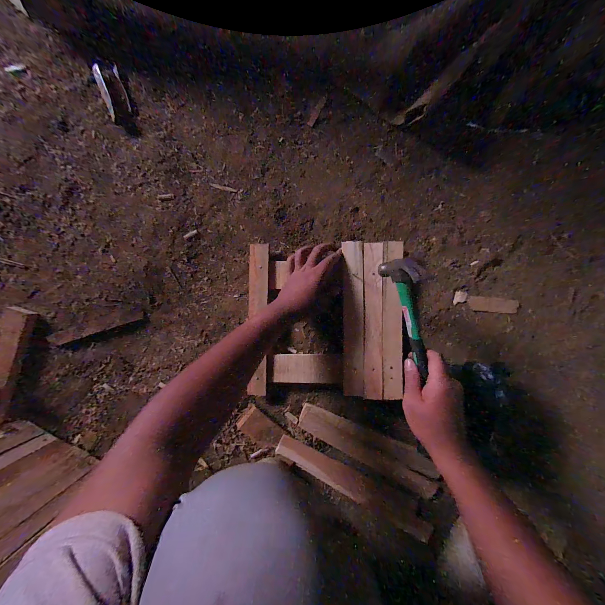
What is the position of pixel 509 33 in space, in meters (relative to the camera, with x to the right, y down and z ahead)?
(0.303, -0.394, 0.379)

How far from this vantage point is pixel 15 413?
482 millimetres

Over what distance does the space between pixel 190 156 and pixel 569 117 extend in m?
0.64

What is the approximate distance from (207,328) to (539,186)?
0.66 meters

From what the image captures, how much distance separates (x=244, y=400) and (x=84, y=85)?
69.1 centimetres

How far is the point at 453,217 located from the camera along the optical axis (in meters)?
0.50

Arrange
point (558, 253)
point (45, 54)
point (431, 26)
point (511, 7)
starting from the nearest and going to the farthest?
point (511, 7), point (431, 26), point (558, 253), point (45, 54)

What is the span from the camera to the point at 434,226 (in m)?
0.50

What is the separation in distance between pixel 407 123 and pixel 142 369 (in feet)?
2.26

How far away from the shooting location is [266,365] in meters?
0.50

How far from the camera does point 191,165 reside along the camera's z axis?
1.705 ft

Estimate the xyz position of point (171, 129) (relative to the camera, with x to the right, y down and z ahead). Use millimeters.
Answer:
(-261, -344, 515)

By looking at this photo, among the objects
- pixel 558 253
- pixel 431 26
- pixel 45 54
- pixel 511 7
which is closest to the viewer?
pixel 511 7

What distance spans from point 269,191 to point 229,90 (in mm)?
198

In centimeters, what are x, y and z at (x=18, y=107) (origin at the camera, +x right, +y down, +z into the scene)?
(-56.9, -39.0, 51.7)

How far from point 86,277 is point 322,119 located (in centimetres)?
55.0

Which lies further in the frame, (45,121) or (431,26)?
(45,121)

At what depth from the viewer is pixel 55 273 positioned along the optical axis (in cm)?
51.0

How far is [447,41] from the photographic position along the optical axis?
40.7 centimetres

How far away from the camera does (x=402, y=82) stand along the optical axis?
452 mm

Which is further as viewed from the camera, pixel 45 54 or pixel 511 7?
pixel 45 54

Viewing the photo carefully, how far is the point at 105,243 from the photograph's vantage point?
1.696 ft

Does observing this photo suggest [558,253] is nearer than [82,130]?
Yes
